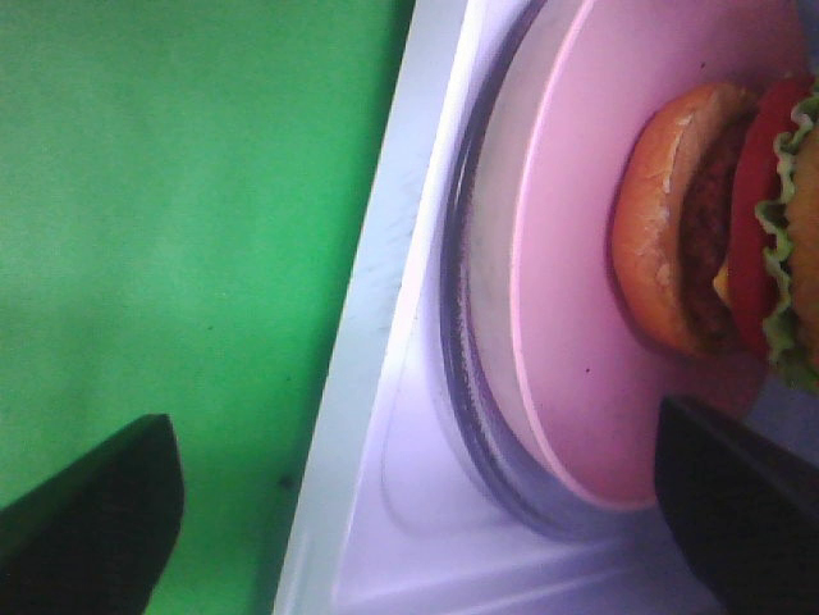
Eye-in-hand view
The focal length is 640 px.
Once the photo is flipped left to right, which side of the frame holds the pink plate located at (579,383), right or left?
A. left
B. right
A. left
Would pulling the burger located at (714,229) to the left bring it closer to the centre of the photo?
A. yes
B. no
A. yes
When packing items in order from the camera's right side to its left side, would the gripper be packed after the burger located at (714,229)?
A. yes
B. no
A. yes
